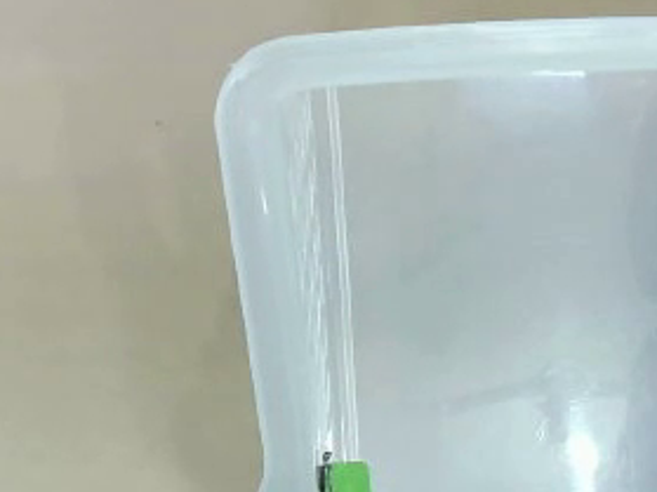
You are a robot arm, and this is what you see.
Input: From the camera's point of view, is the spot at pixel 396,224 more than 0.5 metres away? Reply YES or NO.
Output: NO
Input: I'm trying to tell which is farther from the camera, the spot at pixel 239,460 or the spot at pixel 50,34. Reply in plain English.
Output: Farther: the spot at pixel 239,460
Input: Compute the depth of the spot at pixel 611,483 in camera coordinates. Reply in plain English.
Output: 0.232 metres, roughly.
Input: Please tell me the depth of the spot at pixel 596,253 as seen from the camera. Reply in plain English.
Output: 0.201 metres or so.
